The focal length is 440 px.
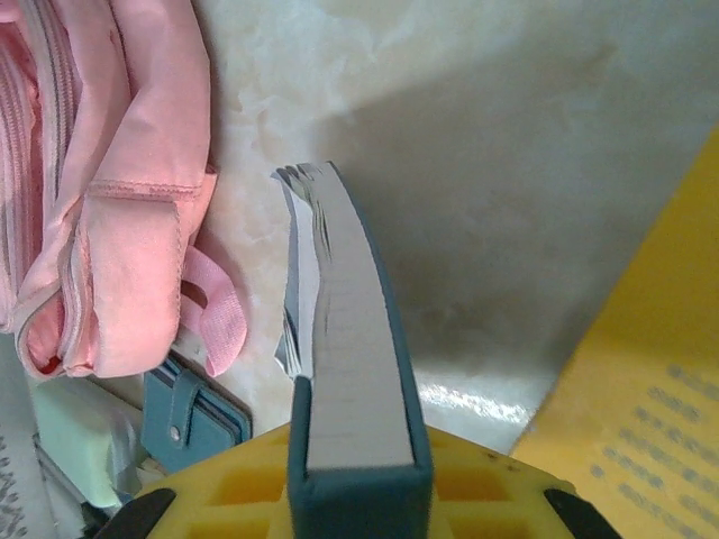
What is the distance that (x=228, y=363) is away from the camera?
24.6 cm

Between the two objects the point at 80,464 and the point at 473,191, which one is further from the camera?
the point at 80,464

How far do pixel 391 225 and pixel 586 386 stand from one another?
0.275 ft

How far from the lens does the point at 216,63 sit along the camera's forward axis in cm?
21.0

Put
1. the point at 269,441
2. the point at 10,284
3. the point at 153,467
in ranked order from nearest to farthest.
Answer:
1. the point at 269,441
2. the point at 10,284
3. the point at 153,467

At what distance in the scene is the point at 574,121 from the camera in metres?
0.119

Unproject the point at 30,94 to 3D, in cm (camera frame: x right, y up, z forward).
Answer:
(-16.2, 8.8, 21.5)

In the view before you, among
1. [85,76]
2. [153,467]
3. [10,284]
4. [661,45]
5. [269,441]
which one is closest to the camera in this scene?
[269,441]

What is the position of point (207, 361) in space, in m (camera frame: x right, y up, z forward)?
(-0.089, -0.051, 0.258)

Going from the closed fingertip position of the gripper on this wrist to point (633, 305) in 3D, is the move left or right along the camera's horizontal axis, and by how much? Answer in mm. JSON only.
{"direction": "right", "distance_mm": 64}

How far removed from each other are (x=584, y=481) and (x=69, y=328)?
23.6cm

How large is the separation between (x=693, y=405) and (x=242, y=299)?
19.5 centimetres

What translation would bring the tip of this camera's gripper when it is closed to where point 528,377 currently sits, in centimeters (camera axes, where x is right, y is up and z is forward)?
(5.4, 0.2, 5.0)

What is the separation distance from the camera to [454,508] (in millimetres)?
60

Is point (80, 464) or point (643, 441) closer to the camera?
point (643, 441)

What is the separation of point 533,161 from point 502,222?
0.020 metres

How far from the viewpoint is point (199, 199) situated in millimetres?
224

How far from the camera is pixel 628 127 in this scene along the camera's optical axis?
0.366ft

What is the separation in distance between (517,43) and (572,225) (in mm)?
54

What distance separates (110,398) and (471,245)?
33.5 centimetres

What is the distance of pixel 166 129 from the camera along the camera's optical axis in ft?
0.648

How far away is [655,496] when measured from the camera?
4.34 inches

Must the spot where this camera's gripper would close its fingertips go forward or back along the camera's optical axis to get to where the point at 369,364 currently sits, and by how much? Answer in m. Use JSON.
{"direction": "back", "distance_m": 0.032}

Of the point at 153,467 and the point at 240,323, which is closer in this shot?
the point at 240,323

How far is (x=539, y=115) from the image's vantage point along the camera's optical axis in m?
0.125

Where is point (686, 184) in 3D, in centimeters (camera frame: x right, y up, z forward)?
(7.0, 1.9, 9.4)

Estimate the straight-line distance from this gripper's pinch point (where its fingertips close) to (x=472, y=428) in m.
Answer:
0.081
